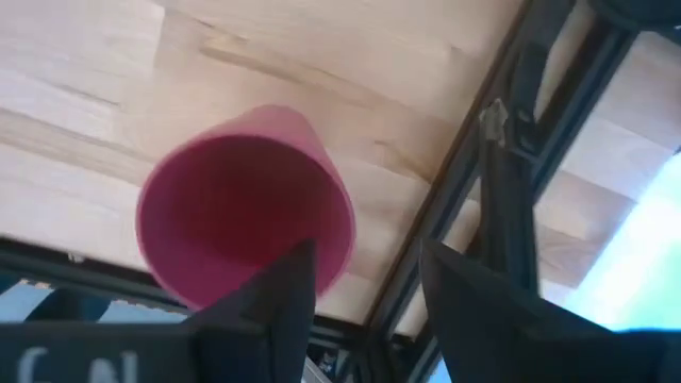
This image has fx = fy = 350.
is pixel column 442, row 323 nearer to camera compared to pixel column 273, row 54
(Y/N)
Y.
Measure the straight-line distance from pixel column 263, row 282 to pixel column 442, row 323. No need to be exact.
44 millimeters.
What's the z-distance of pixel column 446, row 53 from the camera? No need to be exact.
246 millimeters.
Camera distance of pixel column 129, row 242? No need to be exact.
264 millimeters.
What depth does the camera see pixel column 209, row 287 at? No need to be exact.
141 millimeters.
Pixel column 209, row 287 is how far from pixel column 129, row 242? No need to be exact.
163 millimeters.
